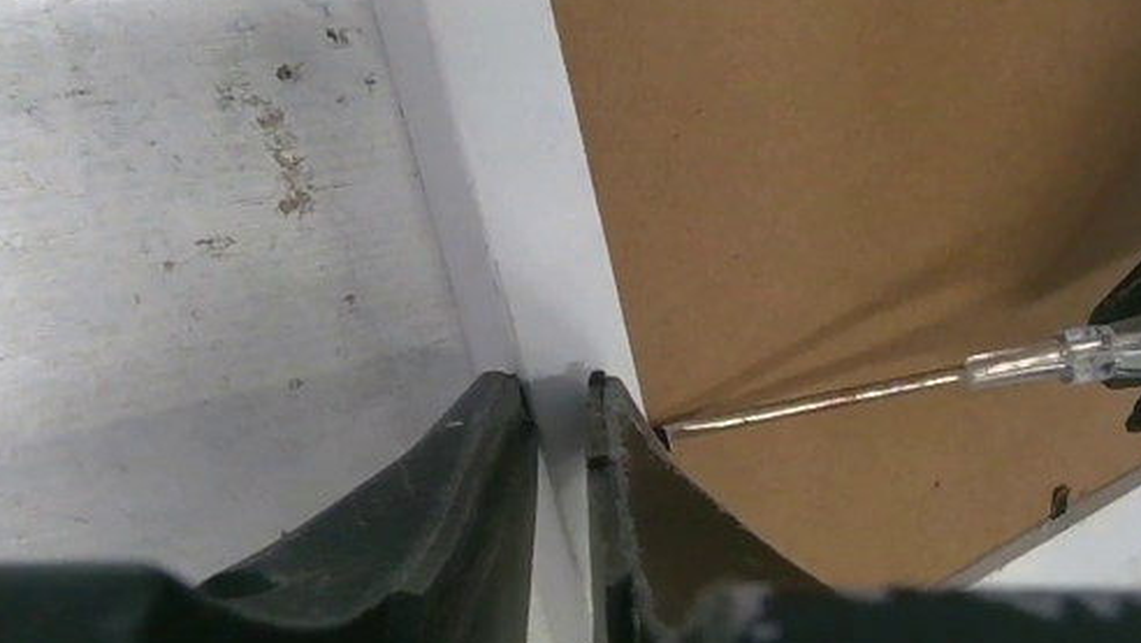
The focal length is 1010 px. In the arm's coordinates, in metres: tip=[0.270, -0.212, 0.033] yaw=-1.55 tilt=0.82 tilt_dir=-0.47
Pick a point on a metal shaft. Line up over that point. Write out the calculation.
Metal shaft: at (945, 377)
Spot straight below the gripper: (499, 357)
Gap right in the image ≈ 0.096 m
Gap up in the image ≈ -0.014 m
Image right, in the arm's axes = (cos(yaw), sin(yaw)) = (cos(-1.55), sin(-1.55)) = (0.021, -1.000)
Image up, in the arm's axes = (-sin(yaw), cos(yaw)) = (1.000, 0.021)
Move = gap right × image right + gap up × image up = 0.096 × (0.021, -1.000) + (-0.014) × (1.000, 0.021) = (-0.012, -0.096) m
New position = tip + move = (0.270, -0.212) + (-0.012, -0.096) = (0.258, -0.308) m
Length of the move = √((-0.012)² + (-0.096)²) = 0.097 m
Lined up already (within 0.02 m)? 0.097 ≥ 0.02, so no
